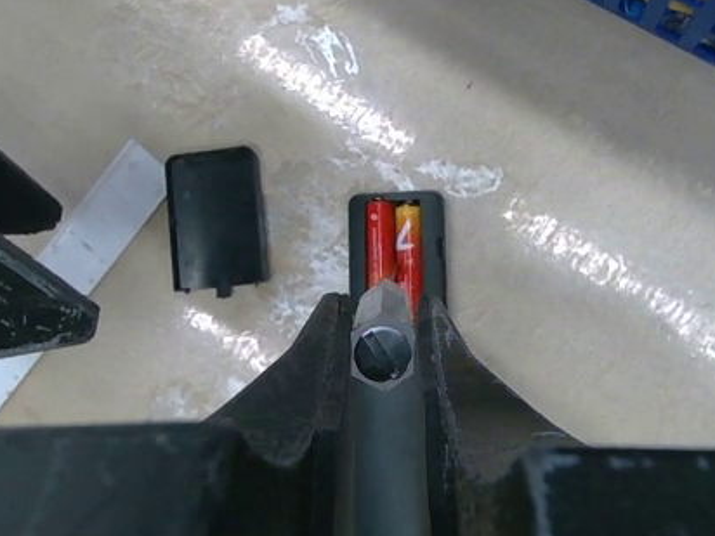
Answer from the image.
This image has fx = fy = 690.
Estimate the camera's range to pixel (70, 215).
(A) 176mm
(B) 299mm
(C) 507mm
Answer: (B)
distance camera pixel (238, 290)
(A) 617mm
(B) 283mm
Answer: (B)
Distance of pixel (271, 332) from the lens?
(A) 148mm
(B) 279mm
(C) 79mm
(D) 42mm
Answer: (B)
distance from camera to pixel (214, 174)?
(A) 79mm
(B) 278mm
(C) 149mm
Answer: (B)
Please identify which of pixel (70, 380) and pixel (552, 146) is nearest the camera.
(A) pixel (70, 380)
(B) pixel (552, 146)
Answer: (B)
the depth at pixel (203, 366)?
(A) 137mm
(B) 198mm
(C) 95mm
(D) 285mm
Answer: (D)
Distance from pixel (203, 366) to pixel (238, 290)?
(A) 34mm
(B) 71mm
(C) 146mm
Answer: (A)
